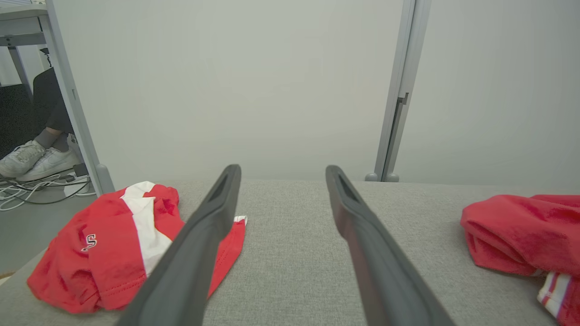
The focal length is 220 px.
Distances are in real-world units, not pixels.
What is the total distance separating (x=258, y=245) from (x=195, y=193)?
19.3 cm

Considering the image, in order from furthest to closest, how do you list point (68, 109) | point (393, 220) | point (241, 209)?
point (68, 109), point (241, 209), point (393, 220)

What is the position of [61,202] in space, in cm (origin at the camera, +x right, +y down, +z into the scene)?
(-113.2, 21.9, 104.5)

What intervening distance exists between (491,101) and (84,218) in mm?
950

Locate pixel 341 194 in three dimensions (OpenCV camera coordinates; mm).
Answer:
(20, 14, 85)

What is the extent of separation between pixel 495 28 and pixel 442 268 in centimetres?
66.3

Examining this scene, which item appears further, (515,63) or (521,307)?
(515,63)

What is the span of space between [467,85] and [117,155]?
1.138 metres

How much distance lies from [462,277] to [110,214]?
1.418 ft

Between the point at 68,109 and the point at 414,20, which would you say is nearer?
the point at 414,20

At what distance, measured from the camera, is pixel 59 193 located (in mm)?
1099

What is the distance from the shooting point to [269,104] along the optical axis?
0.666 m

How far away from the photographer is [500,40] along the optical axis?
1.835 feet

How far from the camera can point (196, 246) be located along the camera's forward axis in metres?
0.066

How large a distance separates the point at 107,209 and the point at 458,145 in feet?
2.862

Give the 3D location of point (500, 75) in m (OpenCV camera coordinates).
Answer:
(0.587, -0.230, 0.594)

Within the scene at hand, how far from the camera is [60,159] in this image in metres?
1.204

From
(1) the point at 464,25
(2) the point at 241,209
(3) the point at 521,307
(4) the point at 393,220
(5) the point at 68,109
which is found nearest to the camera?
(3) the point at 521,307

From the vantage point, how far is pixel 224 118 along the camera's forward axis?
27.20 inches

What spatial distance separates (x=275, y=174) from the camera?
761 millimetres

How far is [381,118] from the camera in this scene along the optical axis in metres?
0.665

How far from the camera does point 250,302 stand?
0.703 feet

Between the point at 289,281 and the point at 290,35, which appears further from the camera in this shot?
the point at 290,35
